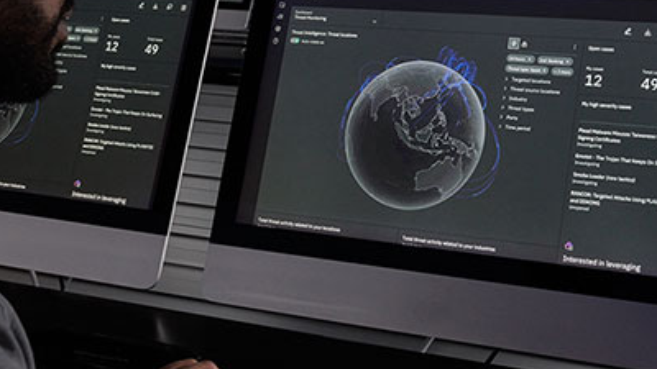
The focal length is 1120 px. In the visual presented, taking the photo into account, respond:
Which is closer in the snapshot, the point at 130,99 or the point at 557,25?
the point at 557,25

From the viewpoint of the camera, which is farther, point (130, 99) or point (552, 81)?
point (130, 99)

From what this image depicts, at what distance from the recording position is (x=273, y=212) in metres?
1.28

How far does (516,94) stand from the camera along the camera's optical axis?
3.90ft

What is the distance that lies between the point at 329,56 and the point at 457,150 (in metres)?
0.20

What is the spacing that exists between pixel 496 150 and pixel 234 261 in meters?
0.33

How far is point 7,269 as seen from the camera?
1669mm

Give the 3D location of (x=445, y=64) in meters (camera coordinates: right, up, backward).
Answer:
(0.13, 0.13, -1.23)

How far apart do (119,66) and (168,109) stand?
10cm

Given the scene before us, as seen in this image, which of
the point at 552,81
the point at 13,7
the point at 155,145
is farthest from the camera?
the point at 155,145

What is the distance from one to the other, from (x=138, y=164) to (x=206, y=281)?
19cm

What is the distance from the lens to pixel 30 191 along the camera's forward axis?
1458 mm

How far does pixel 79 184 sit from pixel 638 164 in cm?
69

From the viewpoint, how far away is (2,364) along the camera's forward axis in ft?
2.35

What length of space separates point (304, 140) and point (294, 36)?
0.13m

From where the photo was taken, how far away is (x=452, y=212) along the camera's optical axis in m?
1.20

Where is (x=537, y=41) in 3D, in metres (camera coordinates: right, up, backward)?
(0.22, 0.15, -1.20)

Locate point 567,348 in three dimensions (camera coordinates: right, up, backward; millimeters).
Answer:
(240, -165, -1136)

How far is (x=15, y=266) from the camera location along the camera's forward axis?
1448 mm

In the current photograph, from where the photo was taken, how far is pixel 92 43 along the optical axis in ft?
4.81

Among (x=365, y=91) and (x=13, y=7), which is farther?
(x=365, y=91)

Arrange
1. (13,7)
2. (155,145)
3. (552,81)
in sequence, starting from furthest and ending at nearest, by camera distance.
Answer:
(155,145) > (552,81) > (13,7)

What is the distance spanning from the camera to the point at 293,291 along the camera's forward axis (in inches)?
49.5
